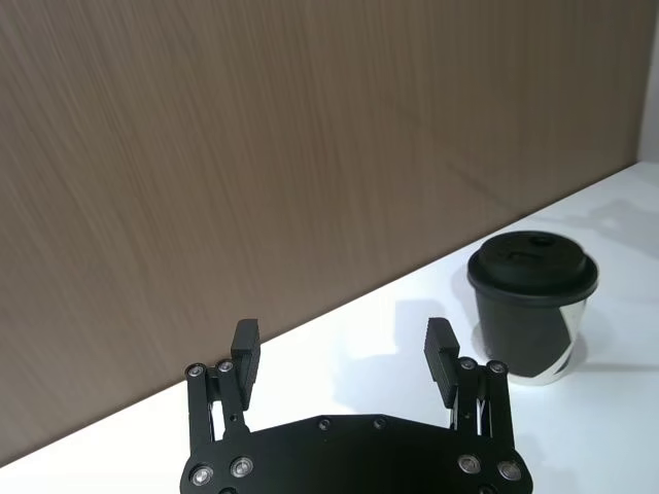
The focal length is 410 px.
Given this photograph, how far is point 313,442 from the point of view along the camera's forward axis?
0.13 metres

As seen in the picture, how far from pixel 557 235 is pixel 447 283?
0.17 metres

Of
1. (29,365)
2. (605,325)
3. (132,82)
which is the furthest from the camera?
(605,325)

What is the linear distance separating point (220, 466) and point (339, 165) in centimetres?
33.8

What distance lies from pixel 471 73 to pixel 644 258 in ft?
0.92

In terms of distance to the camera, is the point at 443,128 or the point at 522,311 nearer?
the point at 522,311

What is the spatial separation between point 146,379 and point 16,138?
9.30 inches

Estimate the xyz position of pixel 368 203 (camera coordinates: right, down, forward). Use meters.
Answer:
(0.044, -0.051, 0.453)

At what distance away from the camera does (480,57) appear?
0.46m

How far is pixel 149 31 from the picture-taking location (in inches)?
11.88

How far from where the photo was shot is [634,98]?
63.0 centimetres

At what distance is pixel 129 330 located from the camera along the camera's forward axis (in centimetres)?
36.9

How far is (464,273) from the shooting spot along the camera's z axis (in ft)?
1.58

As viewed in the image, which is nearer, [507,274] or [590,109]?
[507,274]

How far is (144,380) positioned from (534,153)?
56.1 centimetres

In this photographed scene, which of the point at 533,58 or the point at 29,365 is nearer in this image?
the point at 29,365

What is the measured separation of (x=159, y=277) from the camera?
0.37 m

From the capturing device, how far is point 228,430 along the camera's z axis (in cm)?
13.7

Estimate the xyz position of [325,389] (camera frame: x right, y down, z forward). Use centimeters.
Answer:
(-0.2, 12.5, 36.0)

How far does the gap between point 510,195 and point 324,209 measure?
0.967 ft

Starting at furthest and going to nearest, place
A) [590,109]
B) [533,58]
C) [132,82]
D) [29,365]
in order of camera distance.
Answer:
[590,109] → [533,58] → [29,365] → [132,82]

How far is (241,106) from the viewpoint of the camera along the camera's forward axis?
35.2cm

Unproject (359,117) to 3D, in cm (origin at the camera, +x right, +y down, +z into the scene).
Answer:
(3.2, -13.4, 41.3)
